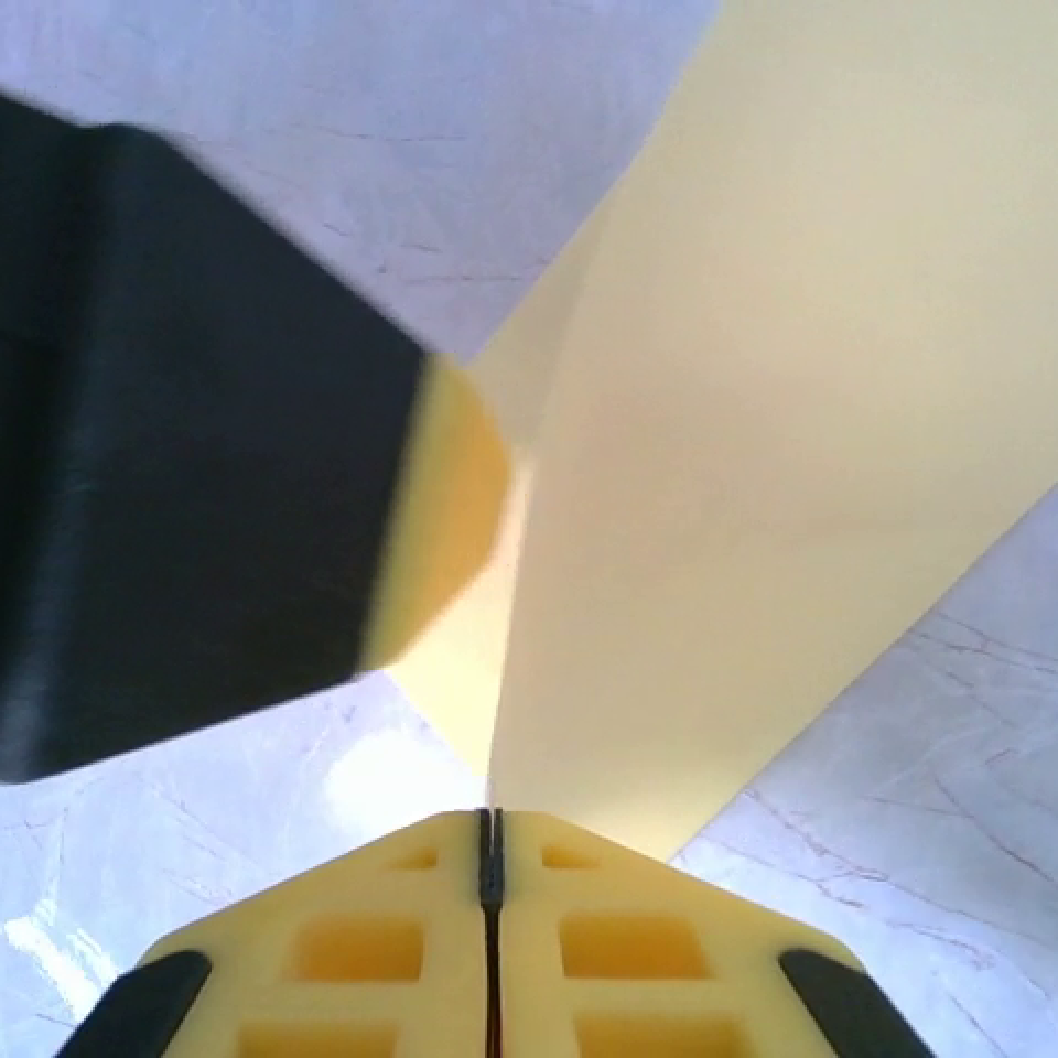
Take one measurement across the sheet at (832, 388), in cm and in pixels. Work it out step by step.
Actual size ≈ 9.9 cm
Edges: (624, 175), (987, 547)
Apparent size = sqrt((987 - 624)^2 + (547 - 175)^2) = 520 px
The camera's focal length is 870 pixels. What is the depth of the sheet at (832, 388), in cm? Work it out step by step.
Distance = focal length * actual size / apparent size = 870 * 9.9 / 520 = 16.6 cm
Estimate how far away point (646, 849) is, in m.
0.16
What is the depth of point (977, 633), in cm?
14.0
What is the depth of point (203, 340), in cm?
7.9
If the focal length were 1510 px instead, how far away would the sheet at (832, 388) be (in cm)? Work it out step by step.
Distance = focal length * actual size / apparent size = 1510 * 9.9 / 520 = 28.7 cm
